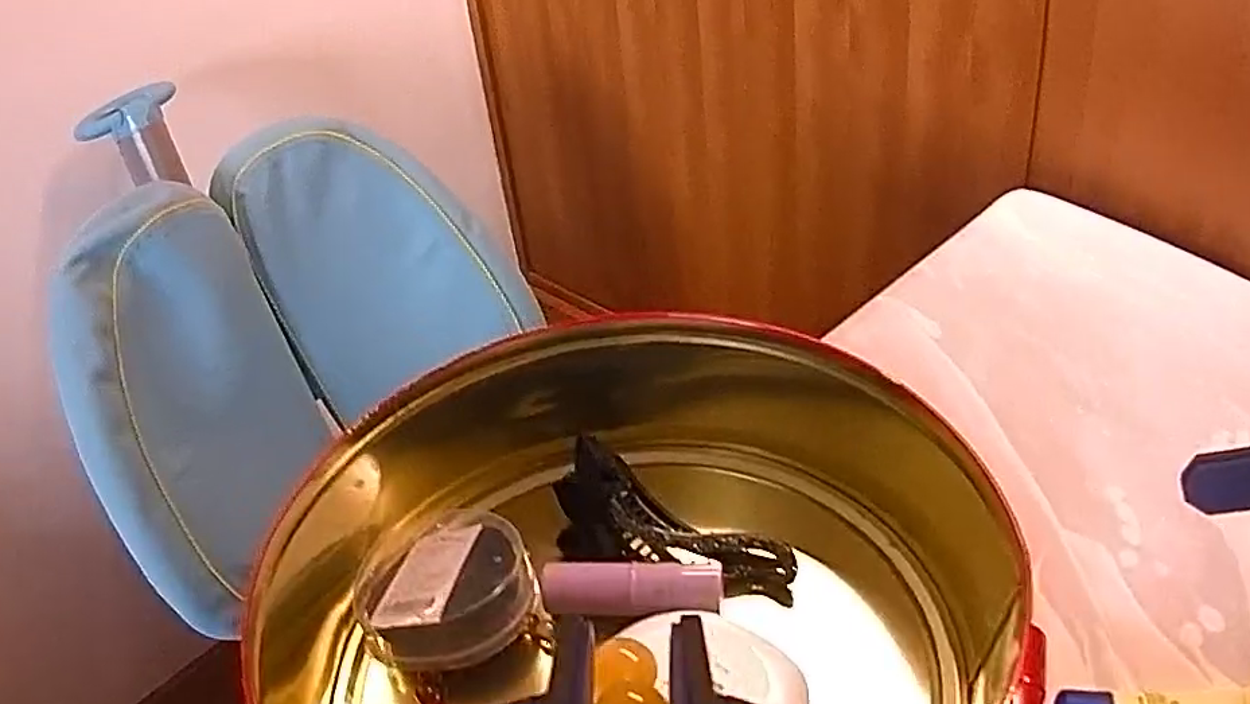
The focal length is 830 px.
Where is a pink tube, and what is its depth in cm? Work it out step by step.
Pixel: (572, 588)
Edges: (541, 589), (721, 589)
Size in pixels = 721 - 541 = 180 px
Actual size ≈ 7.4 cm
Depth = focal length · actual size / size in pixels = 830 · 7.4 / 180 = 34.1 cm
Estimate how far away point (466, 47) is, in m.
1.015
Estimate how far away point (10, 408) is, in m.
0.767
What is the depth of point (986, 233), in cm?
54.6
